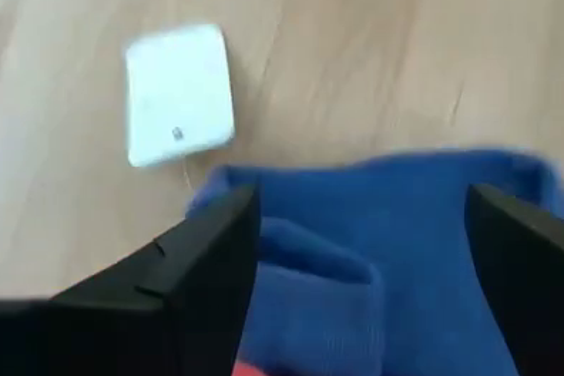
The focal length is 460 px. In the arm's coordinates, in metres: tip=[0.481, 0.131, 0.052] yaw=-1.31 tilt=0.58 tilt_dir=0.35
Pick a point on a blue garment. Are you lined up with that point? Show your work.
Blue garment: at (393, 275)
Spot straight below the gripper: (360, 218)
Offset right in the image ≈ 0.012 m
Offset up in the image ≈ -0.019 m
Image right, in the arm's axes = (cos(yaw), sin(yaw)) = (cos(-1.31), sin(-1.31)) = (0.258, -0.966)
Image up, in the arm's axes = (-sin(yaw), cos(yaw)) = (0.966, 0.258)
Move = offset right × image right + offset up × image up = 0.012 × (0.258, -0.966) + (-0.019) × (0.966, 0.258) = (-0.015, -0.016) m
New position = tip + move = (0.481, 0.131) + (-0.015, -0.016) = (0.466, 0.115) m
Length of the move = √((-0.015)² + (-0.016)²) = 0.022 m
Lined up (within 0.02 m)? 0.022 ≥ 0.02, so no
